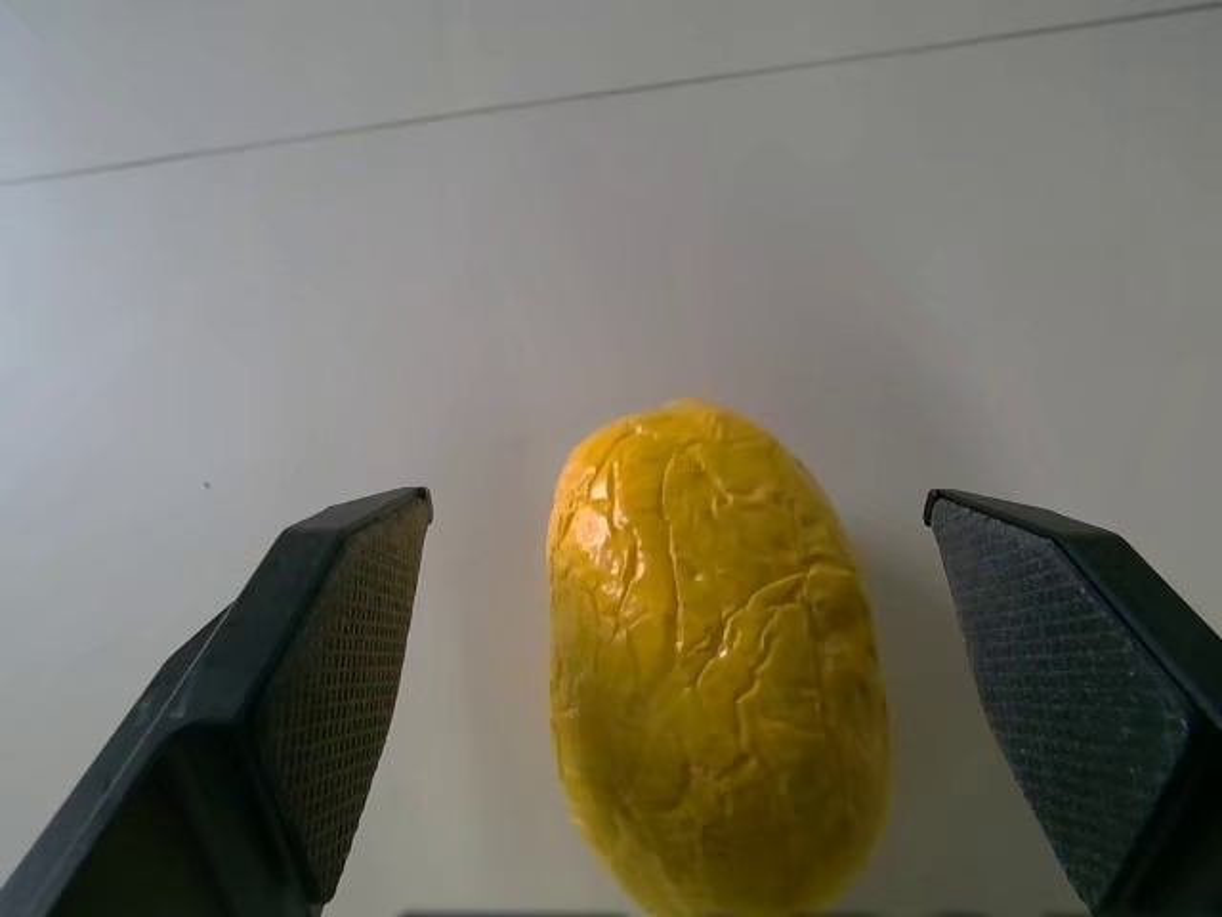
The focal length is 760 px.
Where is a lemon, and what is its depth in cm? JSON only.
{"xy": [718, 705], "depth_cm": 8.6}
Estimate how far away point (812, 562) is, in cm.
9.5
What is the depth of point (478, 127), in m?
0.21
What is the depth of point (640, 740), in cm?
8.8
